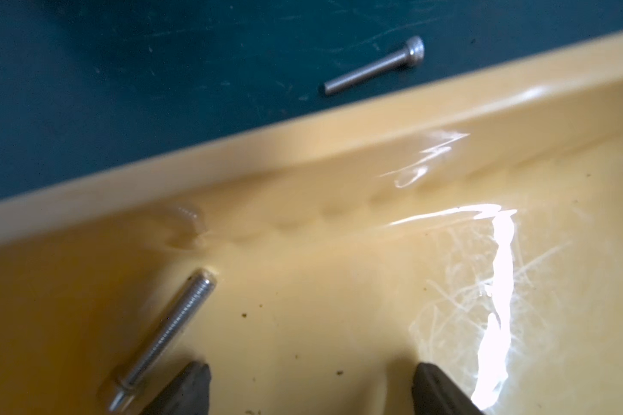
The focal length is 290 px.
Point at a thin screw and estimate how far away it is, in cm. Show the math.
Position in the image: (200, 285)
Opposite edges: (107, 407), (207, 271)
Size in the image = √((207 − 107)² + (407 − 271)²) = 169 px
Physical size ≈ 5.2 cm
Depth = focal length × physical size ÷ size in the image = 290 × 5.2 ÷ 169 = 8.9 cm
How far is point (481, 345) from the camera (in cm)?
9.7
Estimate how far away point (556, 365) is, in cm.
9.6
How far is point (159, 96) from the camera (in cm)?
10.5
